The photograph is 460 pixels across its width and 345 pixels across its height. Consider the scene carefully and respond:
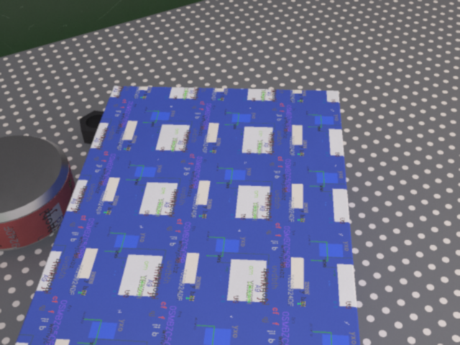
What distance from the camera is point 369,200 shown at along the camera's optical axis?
1.365ft

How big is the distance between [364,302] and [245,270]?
0.098m

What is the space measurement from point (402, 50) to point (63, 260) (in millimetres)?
384

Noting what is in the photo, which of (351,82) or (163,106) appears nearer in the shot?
(163,106)

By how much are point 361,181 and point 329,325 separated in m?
0.177

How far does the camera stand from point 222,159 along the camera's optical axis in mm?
358

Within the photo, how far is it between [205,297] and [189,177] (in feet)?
0.277

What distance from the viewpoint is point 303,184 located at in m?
0.340

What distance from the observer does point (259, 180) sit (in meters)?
0.343

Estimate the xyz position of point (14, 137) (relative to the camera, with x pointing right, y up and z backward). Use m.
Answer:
(-0.154, 0.025, -0.423)

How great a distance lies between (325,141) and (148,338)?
6.50 inches

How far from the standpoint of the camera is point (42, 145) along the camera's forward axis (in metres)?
0.416

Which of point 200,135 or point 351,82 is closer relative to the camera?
point 200,135

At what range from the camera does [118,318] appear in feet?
0.916

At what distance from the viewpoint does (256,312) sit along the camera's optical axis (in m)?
0.279

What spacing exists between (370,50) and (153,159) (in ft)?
0.934

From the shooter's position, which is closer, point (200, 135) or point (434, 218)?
point (200, 135)

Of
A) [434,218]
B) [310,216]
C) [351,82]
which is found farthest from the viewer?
[351,82]

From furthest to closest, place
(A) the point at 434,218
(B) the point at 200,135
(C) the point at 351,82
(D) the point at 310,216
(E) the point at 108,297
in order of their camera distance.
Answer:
(C) the point at 351,82 > (A) the point at 434,218 > (B) the point at 200,135 > (D) the point at 310,216 > (E) the point at 108,297

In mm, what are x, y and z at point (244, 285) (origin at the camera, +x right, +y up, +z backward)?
(7, -55, -290)

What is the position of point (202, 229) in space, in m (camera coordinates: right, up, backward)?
(-0.015, -0.031, -0.318)

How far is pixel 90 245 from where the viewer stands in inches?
12.29

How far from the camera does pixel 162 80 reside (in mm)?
530
